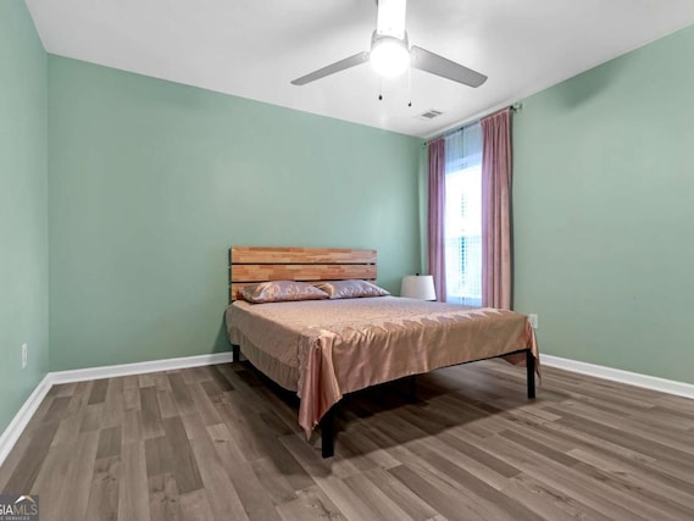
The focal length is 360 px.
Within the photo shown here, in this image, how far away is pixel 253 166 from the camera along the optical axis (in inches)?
149

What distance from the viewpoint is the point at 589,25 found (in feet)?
8.36

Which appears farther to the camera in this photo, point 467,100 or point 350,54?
point 467,100

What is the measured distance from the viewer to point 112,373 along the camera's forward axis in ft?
10.2

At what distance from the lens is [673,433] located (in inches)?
78.9

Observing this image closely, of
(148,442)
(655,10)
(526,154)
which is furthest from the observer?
(526,154)

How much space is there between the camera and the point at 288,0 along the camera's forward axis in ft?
7.65

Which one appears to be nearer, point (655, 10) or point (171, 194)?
point (655, 10)

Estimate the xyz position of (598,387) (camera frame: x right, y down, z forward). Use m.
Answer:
(1.98, 1.00, 2.77)

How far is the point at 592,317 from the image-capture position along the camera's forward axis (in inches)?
123

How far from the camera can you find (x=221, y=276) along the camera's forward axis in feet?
11.8

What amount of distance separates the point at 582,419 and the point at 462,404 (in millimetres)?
717

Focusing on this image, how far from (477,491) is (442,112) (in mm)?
3807

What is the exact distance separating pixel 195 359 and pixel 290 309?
128 centimetres

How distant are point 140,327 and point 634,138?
14.8ft

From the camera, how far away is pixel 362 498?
148cm

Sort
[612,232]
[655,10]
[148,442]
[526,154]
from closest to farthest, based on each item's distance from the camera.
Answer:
1. [148,442]
2. [655,10]
3. [612,232]
4. [526,154]

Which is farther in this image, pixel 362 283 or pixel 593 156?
pixel 362 283

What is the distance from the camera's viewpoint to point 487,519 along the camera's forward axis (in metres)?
1.35

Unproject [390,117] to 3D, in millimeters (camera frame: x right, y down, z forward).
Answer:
(535, -1731, 4310)

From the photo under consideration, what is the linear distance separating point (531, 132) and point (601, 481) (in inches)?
125

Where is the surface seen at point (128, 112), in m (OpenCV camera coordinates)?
(-1.96, -1.32, 3.22)

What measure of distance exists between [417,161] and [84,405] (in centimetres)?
446
